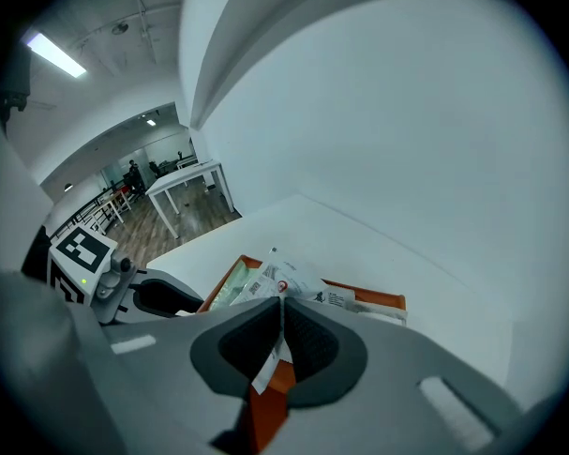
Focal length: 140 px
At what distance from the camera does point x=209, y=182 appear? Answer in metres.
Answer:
Depth: 3.120 metres.
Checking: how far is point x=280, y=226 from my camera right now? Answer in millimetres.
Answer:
Around 420 millimetres.
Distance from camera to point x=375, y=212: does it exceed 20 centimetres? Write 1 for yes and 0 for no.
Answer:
1
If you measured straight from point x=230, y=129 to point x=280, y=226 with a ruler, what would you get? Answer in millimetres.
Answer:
~1034 millimetres
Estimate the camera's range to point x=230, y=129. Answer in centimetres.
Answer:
96.2 centimetres from the camera.
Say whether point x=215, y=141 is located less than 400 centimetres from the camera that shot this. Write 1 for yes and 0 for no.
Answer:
1
